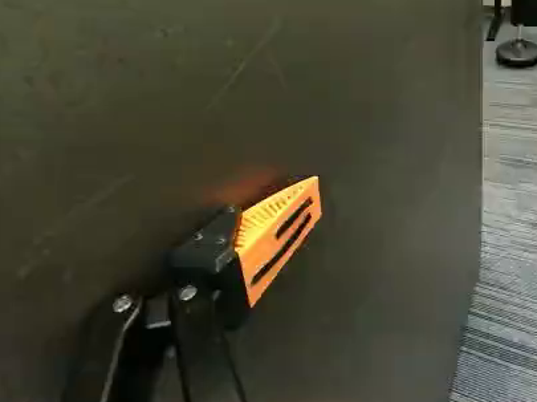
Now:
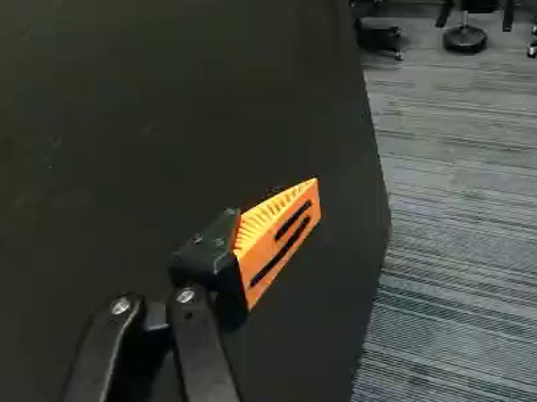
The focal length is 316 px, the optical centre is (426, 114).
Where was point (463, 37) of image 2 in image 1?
[517, 52]
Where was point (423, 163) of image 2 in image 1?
[483, 185]
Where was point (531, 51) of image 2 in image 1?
out of view
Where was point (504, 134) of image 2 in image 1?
out of view
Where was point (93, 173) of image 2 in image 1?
hidden
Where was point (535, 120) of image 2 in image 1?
out of view
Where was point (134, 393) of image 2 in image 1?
on the gripper
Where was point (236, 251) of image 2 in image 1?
on the gripper
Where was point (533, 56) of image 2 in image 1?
out of view
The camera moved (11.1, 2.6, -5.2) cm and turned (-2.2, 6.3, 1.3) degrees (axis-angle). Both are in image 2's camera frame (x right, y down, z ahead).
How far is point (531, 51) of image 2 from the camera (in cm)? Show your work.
In image 1: out of view, so can't triangulate
Depth by eye: about 214.4 cm
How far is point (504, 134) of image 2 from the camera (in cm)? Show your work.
In image 1: out of view, so can't triangulate
Depth by eye: about 155.5 cm
